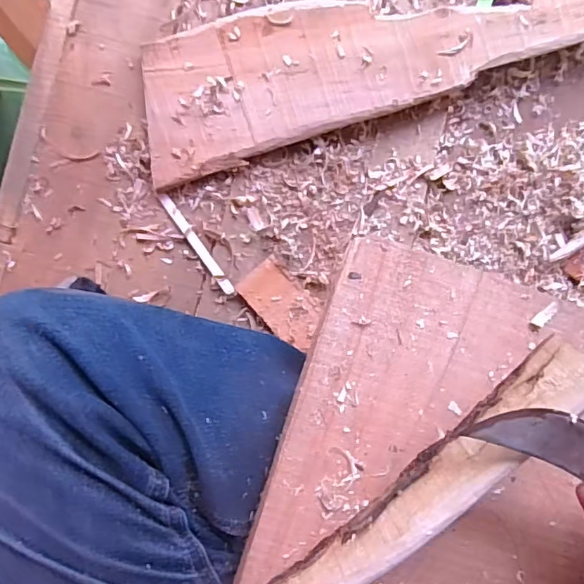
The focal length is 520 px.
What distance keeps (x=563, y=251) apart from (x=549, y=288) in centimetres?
3.8

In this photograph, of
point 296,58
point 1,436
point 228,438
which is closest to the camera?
point 1,436

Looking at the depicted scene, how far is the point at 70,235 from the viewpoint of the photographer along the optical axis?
49.6cm

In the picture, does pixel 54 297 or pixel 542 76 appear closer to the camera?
pixel 54 297

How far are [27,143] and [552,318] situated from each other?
46.0 cm

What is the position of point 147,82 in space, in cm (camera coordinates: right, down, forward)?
(-12.4, -18.2, 48.7)

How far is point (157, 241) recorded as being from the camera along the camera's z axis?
49.5 cm

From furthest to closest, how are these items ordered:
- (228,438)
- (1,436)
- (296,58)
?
(296,58)
(228,438)
(1,436)

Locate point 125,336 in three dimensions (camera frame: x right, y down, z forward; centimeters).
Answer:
(-8.7, 2.5, 28.5)

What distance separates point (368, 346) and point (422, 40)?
31.1 centimetres

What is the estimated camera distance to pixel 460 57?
0.471 meters

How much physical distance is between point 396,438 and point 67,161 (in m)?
0.384

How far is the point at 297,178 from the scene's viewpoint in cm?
49.8

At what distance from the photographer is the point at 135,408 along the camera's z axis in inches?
10.54

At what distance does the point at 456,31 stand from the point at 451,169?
0.117 m

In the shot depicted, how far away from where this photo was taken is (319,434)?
0.292m

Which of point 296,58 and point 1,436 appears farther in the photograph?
point 296,58

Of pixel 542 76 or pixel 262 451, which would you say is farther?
pixel 542 76

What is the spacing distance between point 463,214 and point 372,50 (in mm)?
168

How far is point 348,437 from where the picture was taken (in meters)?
0.294

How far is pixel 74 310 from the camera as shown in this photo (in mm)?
282

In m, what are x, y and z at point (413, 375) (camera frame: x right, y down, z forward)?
(0.073, 0.050, 0.305)

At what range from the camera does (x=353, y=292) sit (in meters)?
0.312
